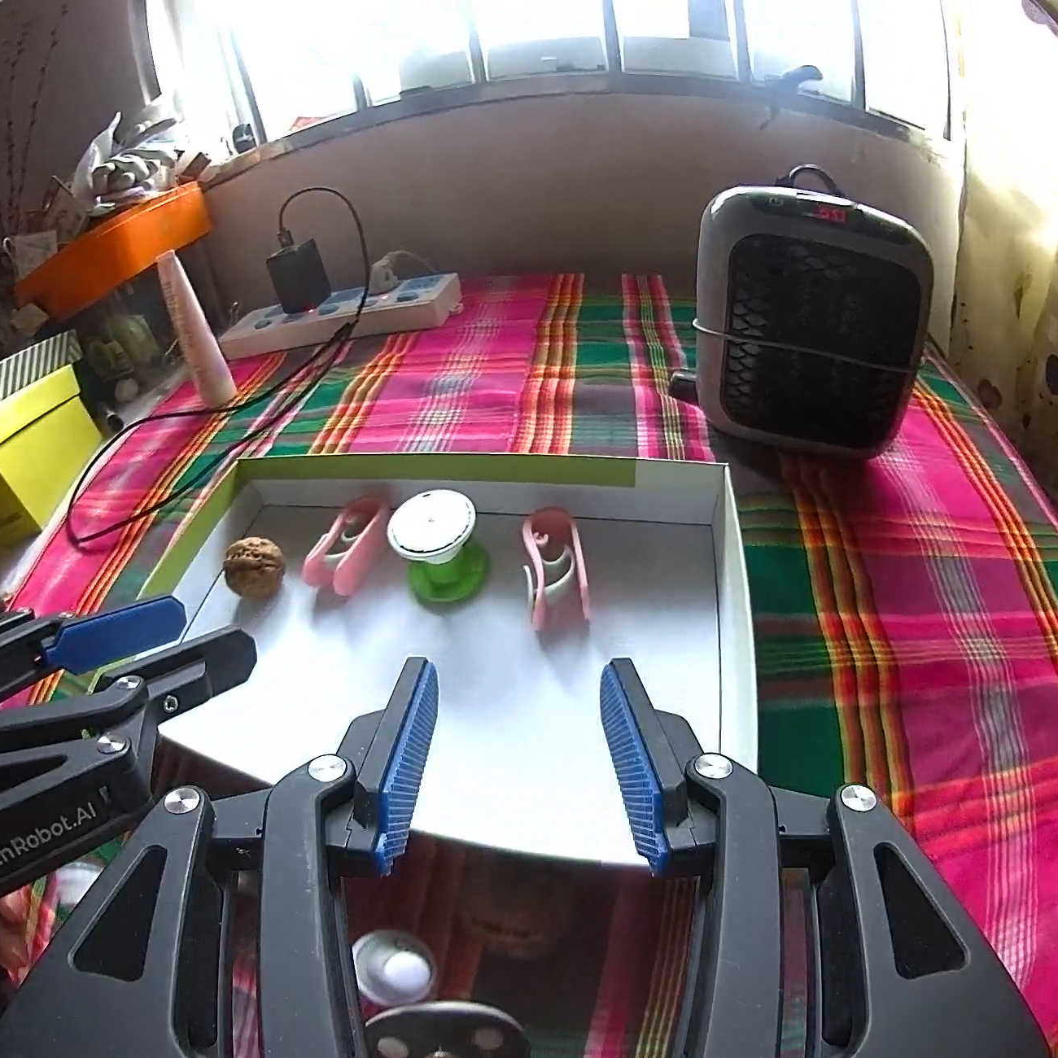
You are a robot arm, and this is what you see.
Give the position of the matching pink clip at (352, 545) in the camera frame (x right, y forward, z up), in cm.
(-7.1, 21.4, 0.0)

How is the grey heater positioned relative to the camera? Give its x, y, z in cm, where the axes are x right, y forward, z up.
(13.0, 16.8, 11.2)

